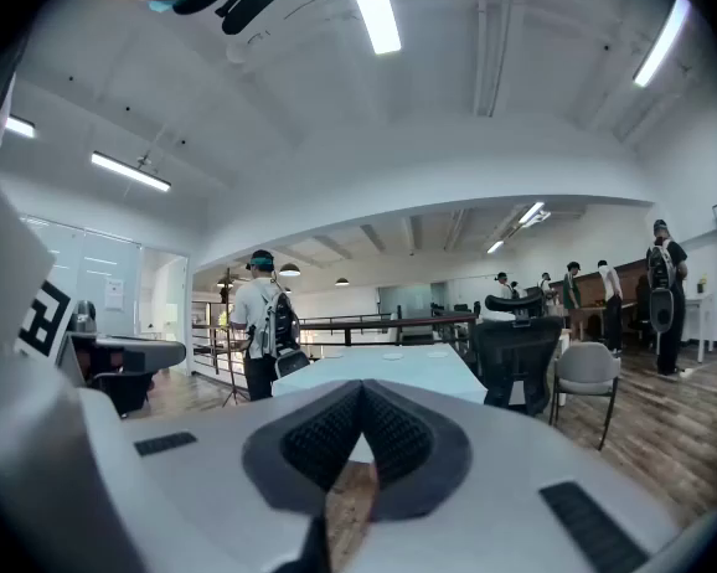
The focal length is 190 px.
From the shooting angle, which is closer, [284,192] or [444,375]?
[444,375]

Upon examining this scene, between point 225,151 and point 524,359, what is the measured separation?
4.451 metres

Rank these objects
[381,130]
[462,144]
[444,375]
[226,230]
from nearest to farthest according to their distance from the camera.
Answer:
[444,375]
[462,144]
[381,130]
[226,230]

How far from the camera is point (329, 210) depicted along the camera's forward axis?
2.244 metres

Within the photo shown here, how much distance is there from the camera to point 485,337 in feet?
3.133

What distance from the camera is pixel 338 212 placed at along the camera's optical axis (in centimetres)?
219.4

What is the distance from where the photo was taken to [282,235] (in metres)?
2.456

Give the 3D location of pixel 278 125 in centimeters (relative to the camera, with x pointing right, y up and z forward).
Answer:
(-118.4, 237.0, 216.1)

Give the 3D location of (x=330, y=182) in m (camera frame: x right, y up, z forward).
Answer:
(-0.373, 1.381, 2.314)

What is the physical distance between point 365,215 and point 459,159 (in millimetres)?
1300

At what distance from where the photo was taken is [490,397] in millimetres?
924

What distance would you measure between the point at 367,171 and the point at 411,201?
733 millimetres

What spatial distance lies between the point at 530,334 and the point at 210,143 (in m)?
4.400

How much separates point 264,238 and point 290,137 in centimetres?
166.4

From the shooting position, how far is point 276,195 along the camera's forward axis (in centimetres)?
265.1

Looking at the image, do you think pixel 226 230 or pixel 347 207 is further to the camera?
pixel 226 230

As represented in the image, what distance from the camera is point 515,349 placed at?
87.3 cm

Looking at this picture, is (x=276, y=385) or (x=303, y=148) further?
(x=303, y=148)

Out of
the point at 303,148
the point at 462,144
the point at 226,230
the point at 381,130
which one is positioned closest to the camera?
the point at 462,144

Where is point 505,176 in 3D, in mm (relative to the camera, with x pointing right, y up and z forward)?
(1601, 1203, 1569)

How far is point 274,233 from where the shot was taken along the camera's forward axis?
8.262 ft

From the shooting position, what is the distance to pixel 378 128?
84.87 inches

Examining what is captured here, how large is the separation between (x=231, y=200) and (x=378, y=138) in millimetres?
2962
